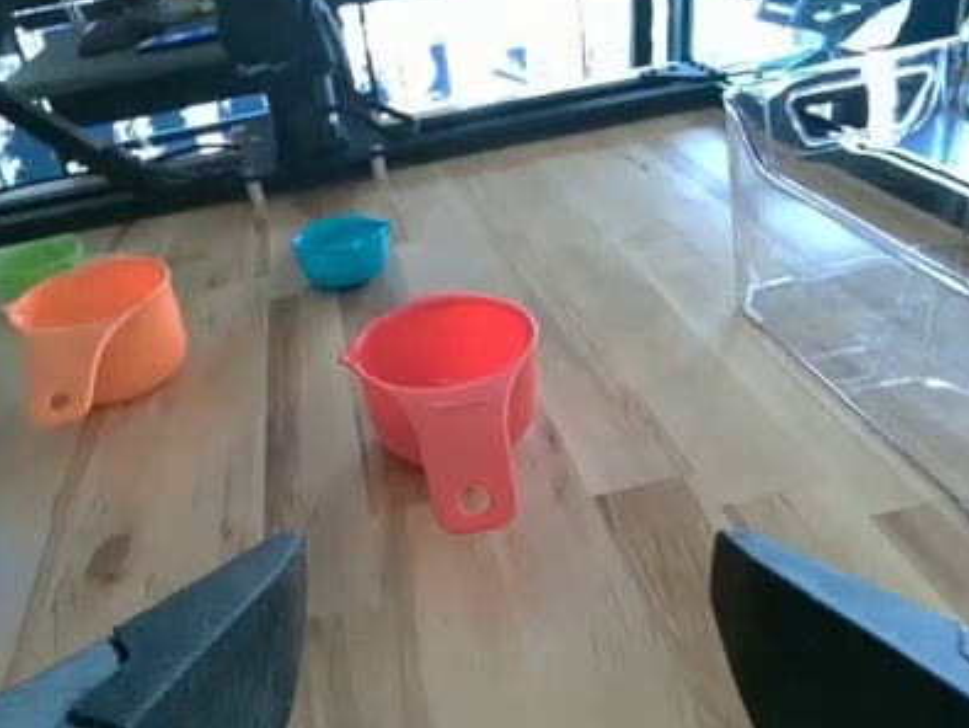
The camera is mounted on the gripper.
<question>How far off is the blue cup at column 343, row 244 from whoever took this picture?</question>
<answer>532 mm.</answer>
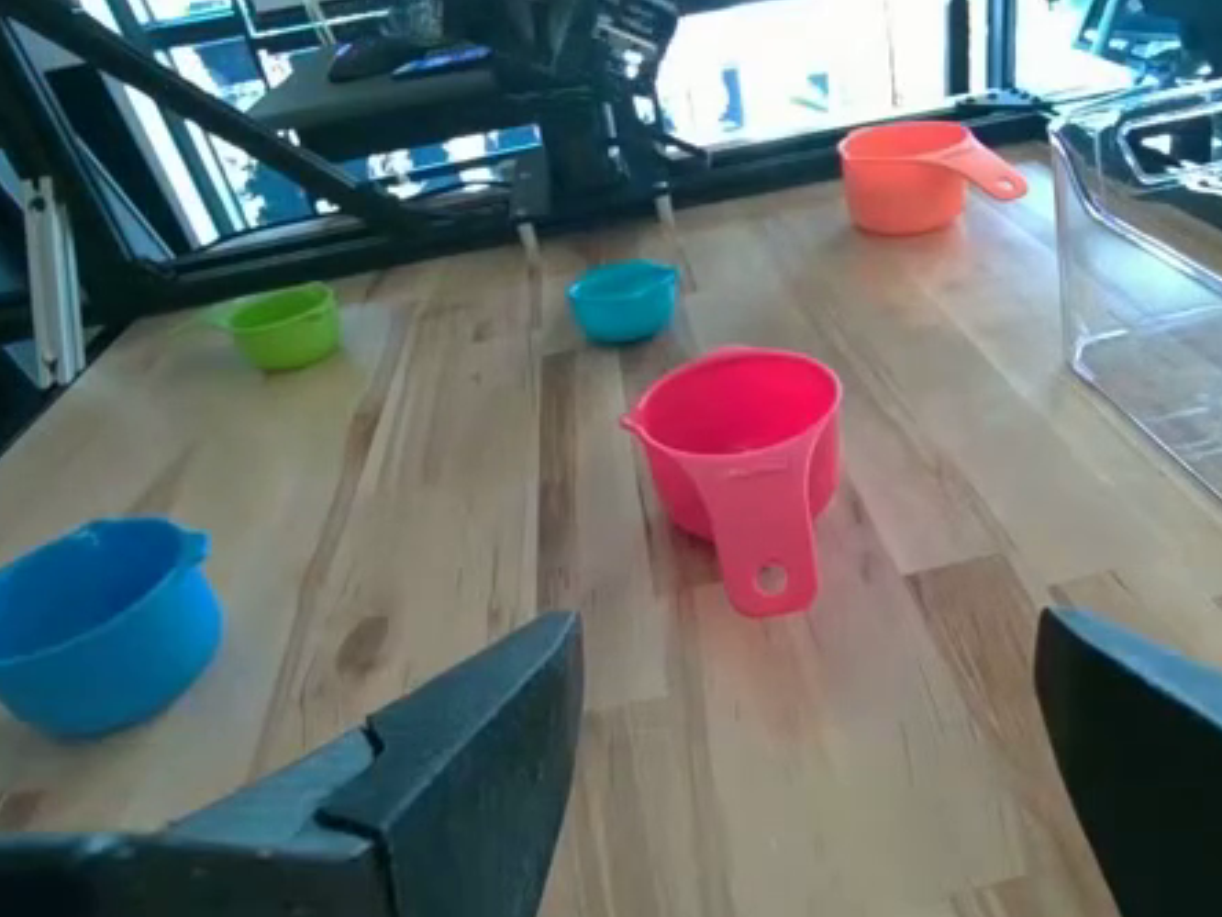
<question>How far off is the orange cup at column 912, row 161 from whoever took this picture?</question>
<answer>566 mm.</answer>
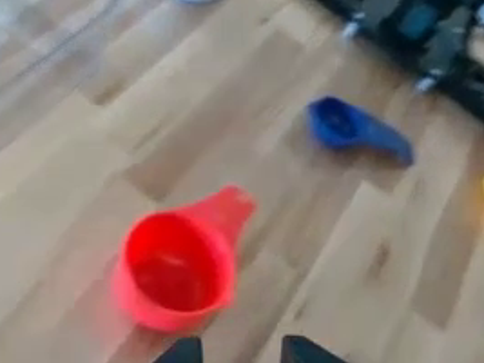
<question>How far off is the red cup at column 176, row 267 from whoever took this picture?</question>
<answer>445 mm.</answer>
